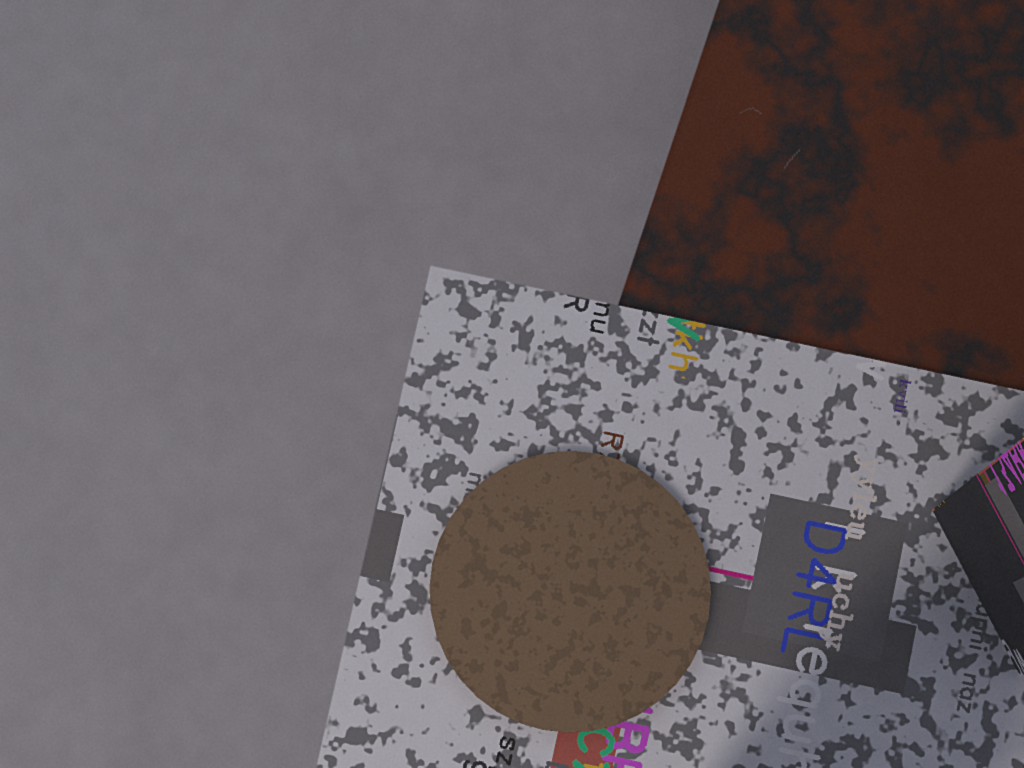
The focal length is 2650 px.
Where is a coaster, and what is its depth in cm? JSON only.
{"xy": [570, 591], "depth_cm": 82.2}
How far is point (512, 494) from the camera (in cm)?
82.7
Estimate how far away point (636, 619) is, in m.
0.820
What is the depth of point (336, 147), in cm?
156.3
